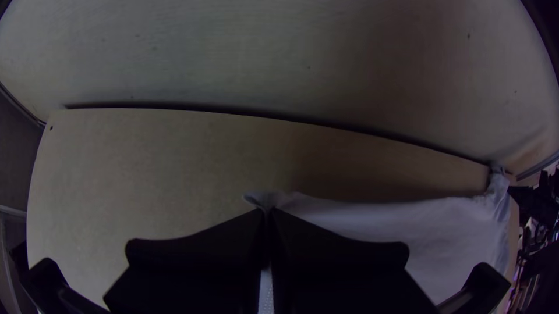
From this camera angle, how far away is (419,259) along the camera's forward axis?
152 mm

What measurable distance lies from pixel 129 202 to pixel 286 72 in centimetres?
18.0

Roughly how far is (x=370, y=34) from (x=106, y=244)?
0.919 feet

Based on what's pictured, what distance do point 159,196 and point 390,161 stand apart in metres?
0.237

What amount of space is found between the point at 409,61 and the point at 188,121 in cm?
20.6

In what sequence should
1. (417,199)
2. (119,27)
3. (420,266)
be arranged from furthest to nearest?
(417,199) > (420,266) > (119,27)

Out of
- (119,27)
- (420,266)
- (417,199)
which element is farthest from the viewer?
(417,199)

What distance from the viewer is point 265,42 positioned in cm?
12.8

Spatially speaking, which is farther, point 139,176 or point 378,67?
point 139,176

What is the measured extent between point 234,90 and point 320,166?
10.9 centimetres

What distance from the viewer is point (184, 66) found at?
0.498 feet

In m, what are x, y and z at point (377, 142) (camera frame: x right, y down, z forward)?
(0.123, -0.019, 0.201)

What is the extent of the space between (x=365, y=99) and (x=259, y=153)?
0.383 feet

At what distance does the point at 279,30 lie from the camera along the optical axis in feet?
0.383

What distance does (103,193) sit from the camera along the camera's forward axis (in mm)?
148

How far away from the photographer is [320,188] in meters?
0.177

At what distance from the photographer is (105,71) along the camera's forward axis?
0.468 ft

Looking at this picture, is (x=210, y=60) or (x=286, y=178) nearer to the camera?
(x=210, y=60)

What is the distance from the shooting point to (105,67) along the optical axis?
13.8cm

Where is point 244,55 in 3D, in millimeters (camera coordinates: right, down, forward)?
(-18, -81, 141)

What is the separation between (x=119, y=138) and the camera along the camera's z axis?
0.169m

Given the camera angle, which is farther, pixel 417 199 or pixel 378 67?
pixel 417 199

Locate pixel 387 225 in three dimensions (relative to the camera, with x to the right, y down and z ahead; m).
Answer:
(0.111, 0.062, 0.155)
